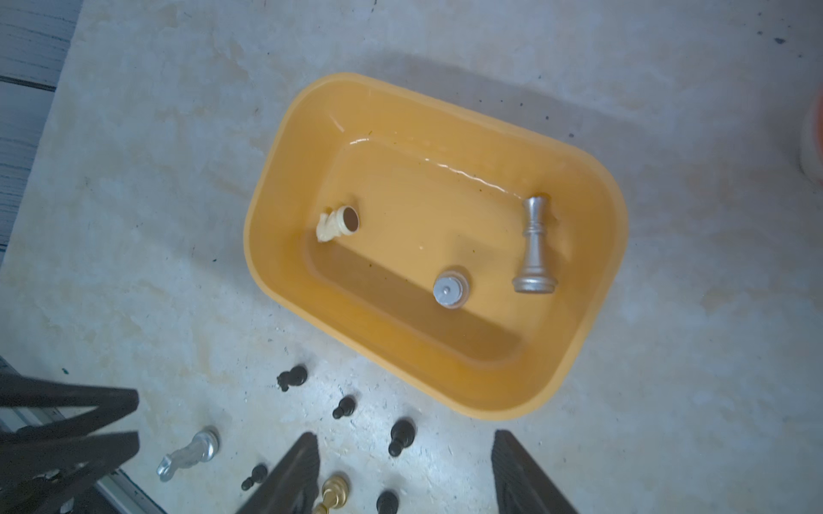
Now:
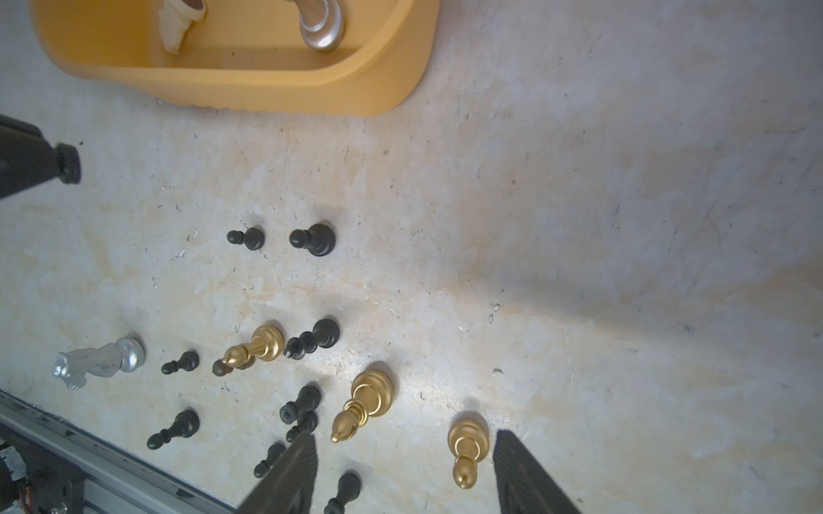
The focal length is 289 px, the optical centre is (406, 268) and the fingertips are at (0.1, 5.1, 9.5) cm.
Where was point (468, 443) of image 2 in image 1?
out of view
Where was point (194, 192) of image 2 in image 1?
[304, 344]
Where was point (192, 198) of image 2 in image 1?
[300, 348]
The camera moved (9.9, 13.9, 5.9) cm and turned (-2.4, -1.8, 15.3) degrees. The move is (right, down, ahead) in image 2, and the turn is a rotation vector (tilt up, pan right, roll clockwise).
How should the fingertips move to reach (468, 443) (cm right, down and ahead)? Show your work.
In image 1: out of view, so can't triangulate
Depth ≈ 17.3 cm
Right of the camera ≈ 3.7 cm
Down from the camera ≈ 9.8 cm
From the fingertips = (right, down, depth) − fingertips = (3.7, 9.8, 17.3) − (0.1, 5.1, 9.5) = (3.6, 4.7, 7.8) cm
Between the fingers? no
